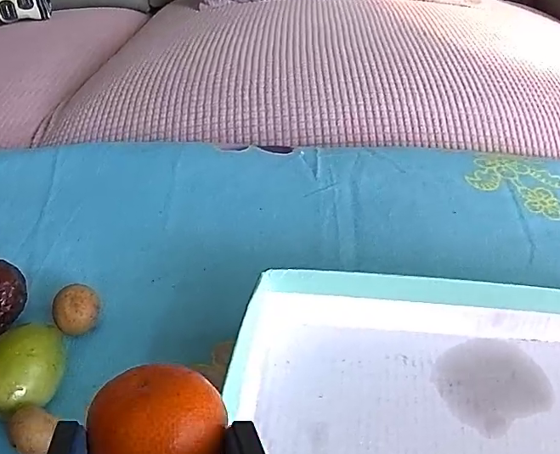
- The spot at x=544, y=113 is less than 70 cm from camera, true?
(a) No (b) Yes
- b
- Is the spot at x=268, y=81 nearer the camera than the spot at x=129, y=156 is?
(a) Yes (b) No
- b
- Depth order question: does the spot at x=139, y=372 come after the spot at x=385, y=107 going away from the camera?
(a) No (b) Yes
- a
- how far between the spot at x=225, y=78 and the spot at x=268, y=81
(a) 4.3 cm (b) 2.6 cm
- a
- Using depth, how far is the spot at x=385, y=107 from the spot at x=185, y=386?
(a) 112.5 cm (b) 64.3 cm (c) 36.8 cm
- c
